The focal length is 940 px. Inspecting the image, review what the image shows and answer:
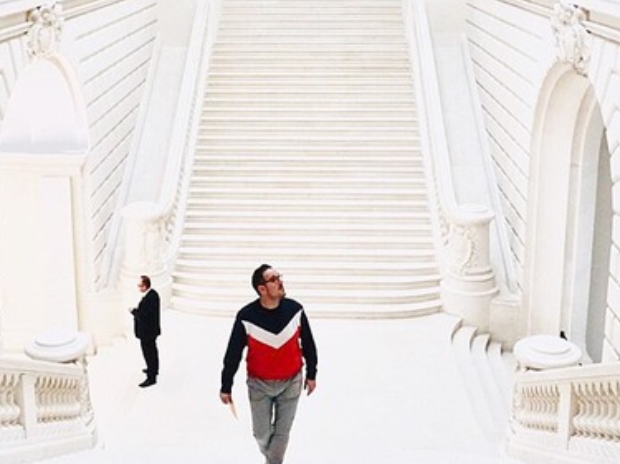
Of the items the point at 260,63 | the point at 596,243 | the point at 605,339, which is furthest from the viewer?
the point at 260,63

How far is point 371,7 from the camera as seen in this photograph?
17.8 m

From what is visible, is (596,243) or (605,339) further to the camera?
(596,243)

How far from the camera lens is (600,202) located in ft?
37.4

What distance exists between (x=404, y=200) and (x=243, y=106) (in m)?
3.36

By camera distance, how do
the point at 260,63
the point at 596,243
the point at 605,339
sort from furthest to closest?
the point at 260,63, the point at 596,243, the point at 605,339

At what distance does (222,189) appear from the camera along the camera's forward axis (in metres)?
14.1

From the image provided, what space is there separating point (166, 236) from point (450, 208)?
384 cm

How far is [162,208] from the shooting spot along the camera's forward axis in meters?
12.4

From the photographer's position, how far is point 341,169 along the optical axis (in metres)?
14.5

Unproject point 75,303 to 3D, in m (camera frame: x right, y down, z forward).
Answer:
(-3.00, 0.90, 11.94)

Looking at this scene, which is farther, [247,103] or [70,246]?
[247,103]

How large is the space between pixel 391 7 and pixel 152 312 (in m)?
9.72

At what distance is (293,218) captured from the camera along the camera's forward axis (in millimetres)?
13632

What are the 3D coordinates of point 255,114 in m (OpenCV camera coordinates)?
(-0.91, -1.95, 15.38)

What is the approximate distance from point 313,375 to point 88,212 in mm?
6743

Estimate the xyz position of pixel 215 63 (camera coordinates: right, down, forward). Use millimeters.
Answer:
(-1662, -2969, 16257)

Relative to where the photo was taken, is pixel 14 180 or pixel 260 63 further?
pixel 260 63

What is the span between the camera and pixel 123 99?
548 inches

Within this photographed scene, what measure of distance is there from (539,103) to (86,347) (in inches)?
233

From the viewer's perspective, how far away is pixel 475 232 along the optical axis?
1223cm

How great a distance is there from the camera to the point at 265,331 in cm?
538

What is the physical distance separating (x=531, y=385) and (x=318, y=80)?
903 cm
